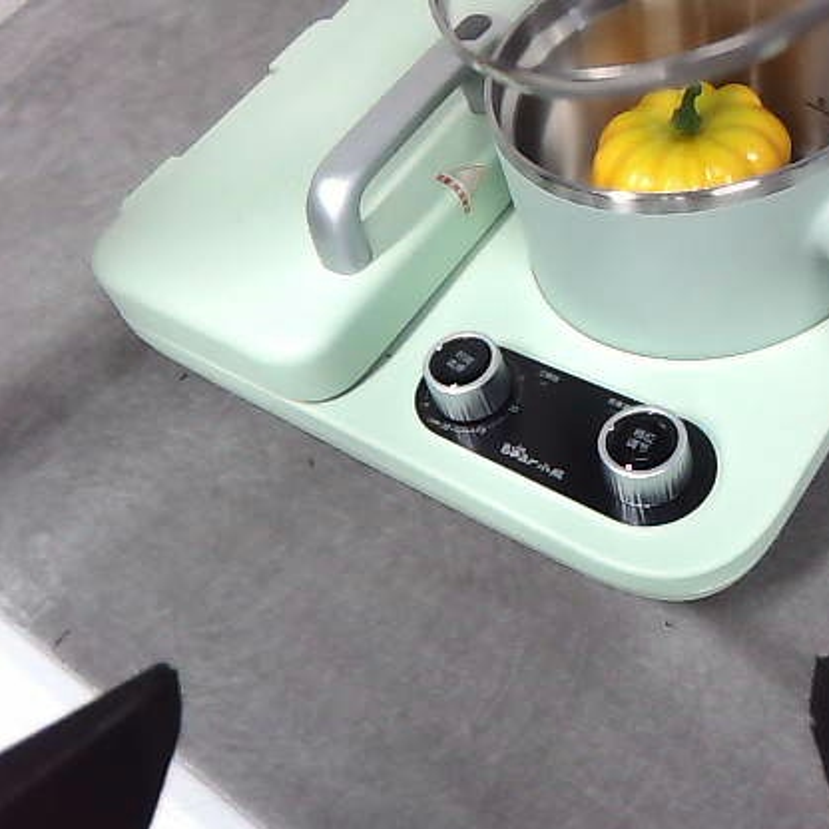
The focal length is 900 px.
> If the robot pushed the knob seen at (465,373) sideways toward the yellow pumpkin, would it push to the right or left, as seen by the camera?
right
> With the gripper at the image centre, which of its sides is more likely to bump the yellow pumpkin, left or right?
right
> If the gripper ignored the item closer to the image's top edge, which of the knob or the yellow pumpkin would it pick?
the knob
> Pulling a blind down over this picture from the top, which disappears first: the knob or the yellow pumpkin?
the yellow pumpkin
